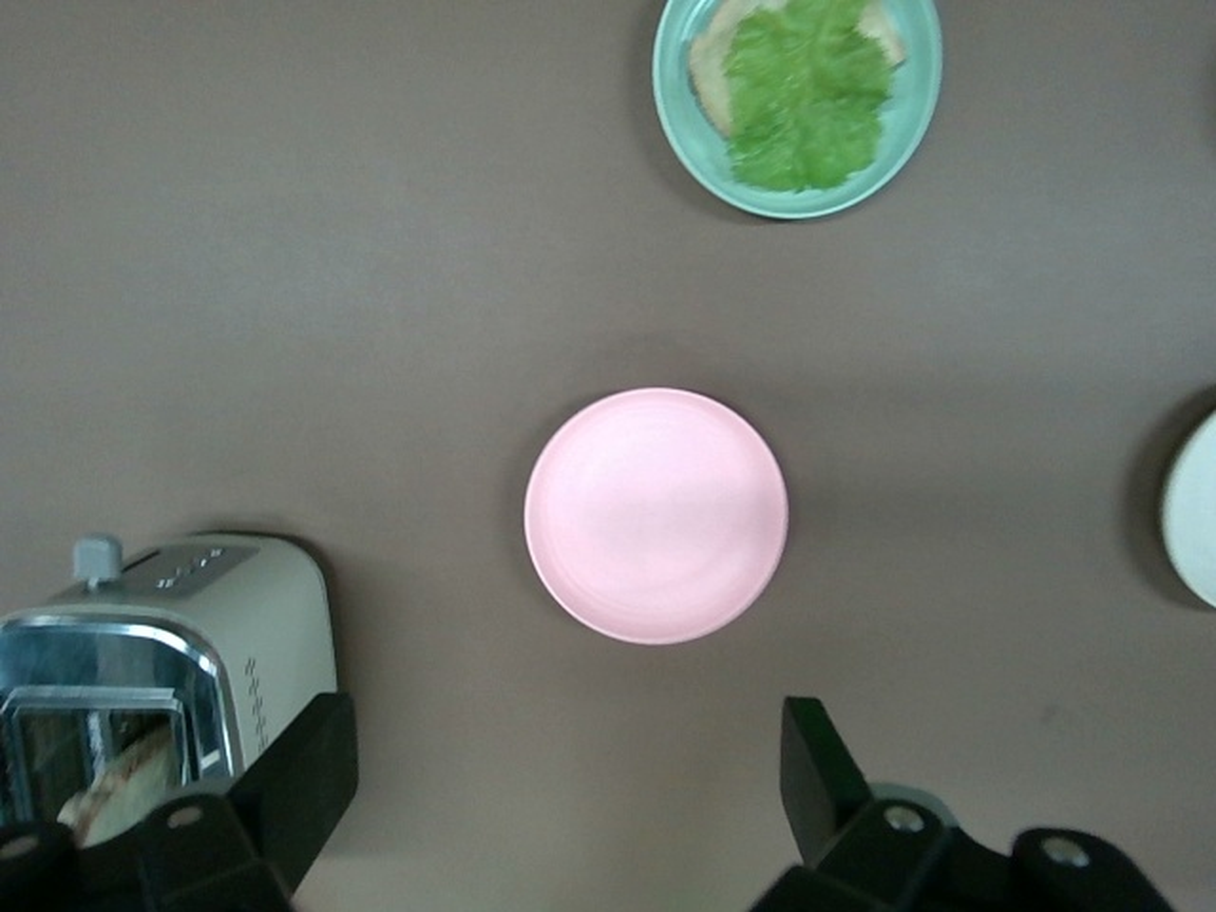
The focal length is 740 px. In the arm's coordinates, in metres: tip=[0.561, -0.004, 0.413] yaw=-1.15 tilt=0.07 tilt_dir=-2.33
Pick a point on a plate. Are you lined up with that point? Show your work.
Plate: pixel (656, 512)
Spot straight below the gripper: (587, 465)
Error right in the image: about 0.054 m
Error up in the image: about -0.039 m
Image right, in the arm's axes = (cos(yaw), sin(yaw)) = (cos(-1.15), sin(-1.15)) = (0.408, -0.913)
Image up, in the arm's axes = (-sin(yaw), cos(yaw)) = (0.913, 0.408)
Move = error right * image right + error up * image up = 0.054 * (0.408, -0.913) + (-0.039) * (0.913, 0.408) = (-0.014, -0.065) m
Goal = tip + move = (0.561, -0.004) + (-0.014, -0.065) = (0.547, -0.069) m
Length of the move = sqrt((-0.014)^2 + (-0.065)^2) = 0.066 m
Lined up (within 0.02 m)? 0.066 >= 0.02, so no
